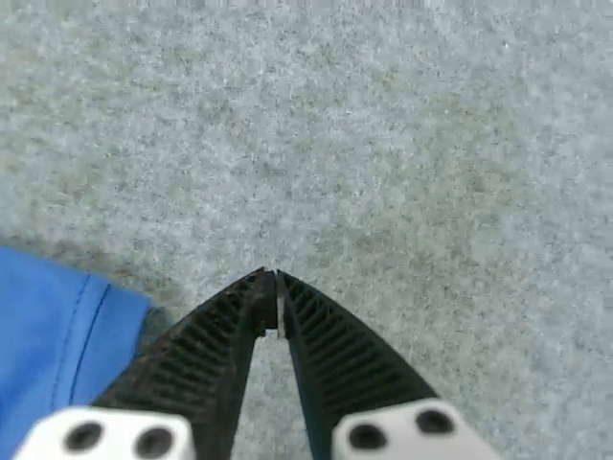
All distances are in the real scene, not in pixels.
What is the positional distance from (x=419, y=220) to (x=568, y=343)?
110mm

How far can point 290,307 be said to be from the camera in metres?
0.12

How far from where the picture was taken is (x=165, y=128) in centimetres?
18.0

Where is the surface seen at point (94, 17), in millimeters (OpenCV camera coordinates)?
(-83, -83, 176)

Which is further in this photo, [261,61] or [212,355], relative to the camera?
[261,61]

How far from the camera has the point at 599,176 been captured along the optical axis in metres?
0.24

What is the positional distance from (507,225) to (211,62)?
0.16 meters

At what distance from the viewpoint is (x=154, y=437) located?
74mm

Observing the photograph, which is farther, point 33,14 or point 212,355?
point 33,14

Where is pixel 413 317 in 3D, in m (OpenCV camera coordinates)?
(0.053, 0.044, 0.207)

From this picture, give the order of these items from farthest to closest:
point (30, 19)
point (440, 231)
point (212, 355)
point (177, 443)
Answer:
point (440, 231) → point (30, 19) → point (212, 355) → point (177, 443)

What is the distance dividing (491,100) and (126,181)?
0.583ft

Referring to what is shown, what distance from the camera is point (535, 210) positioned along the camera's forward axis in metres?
0.23

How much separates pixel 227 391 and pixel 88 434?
0.03m

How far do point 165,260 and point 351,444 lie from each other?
4.88 inches

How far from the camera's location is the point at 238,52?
0.619ft

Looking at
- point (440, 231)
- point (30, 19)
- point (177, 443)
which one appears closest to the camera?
point (177, 443)

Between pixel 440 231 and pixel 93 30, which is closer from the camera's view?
pixel 93 30

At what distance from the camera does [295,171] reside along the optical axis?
0.19 meters

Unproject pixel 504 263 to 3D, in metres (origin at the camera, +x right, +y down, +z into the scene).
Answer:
(0.103, 0.020, 0.221)

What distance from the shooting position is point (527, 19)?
0.741ft

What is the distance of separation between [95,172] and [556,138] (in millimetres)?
226

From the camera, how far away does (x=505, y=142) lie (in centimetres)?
22.2
